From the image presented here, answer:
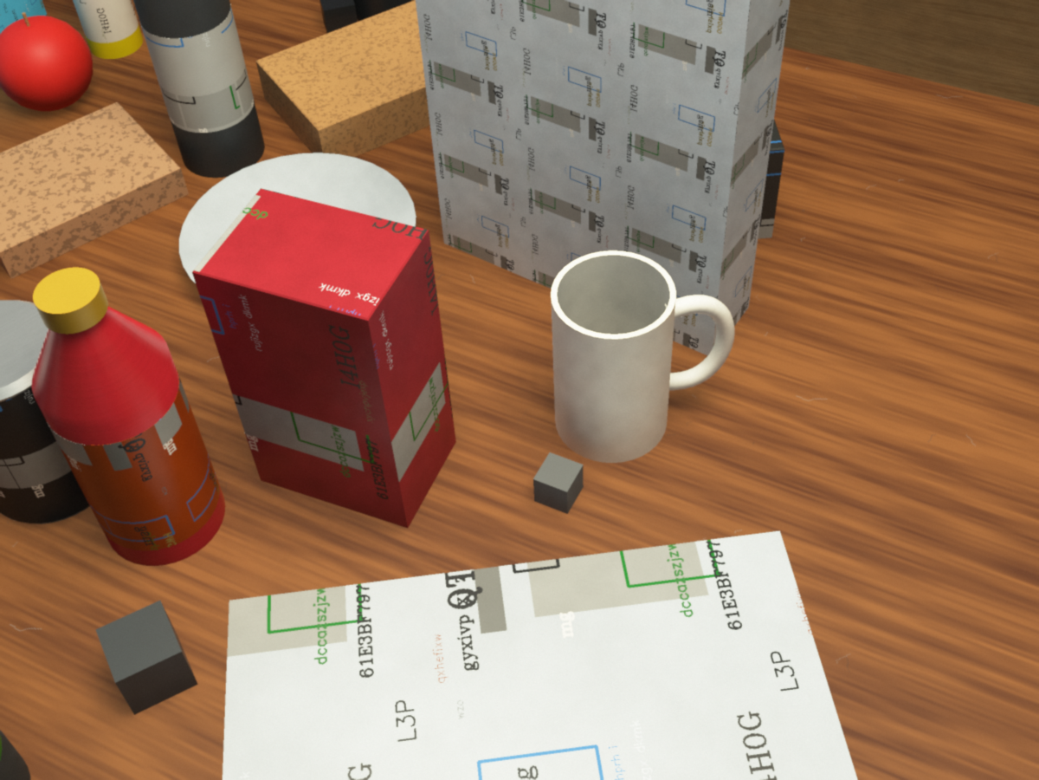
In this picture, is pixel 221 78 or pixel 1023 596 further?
pixel 221 78

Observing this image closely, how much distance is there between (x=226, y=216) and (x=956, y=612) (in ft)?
1.726

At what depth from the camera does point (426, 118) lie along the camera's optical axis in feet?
3.012

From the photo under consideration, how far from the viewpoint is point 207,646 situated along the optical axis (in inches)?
25.41

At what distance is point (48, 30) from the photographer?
0.916 meters

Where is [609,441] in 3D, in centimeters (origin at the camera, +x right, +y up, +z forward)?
(5.0, -2.9, 69.8)

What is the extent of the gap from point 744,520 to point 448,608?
16.8 centimetres

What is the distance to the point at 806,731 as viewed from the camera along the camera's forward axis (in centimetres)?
60.1

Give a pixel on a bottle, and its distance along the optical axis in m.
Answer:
(124, 424), 0.594 m

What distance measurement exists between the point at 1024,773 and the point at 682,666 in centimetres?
16.5

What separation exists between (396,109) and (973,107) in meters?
0.419

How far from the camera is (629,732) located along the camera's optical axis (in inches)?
23.78

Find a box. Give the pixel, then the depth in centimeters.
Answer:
(351, 84), 90.3 centimeters

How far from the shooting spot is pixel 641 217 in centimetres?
71.4

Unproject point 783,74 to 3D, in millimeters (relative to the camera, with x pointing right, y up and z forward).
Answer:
(200, 238, 948)

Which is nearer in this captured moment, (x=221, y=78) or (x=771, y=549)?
(x=771, y=549)

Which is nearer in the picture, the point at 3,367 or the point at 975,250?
the point at 3,367

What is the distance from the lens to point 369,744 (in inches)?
23.85

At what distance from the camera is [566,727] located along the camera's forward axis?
1.992 ft
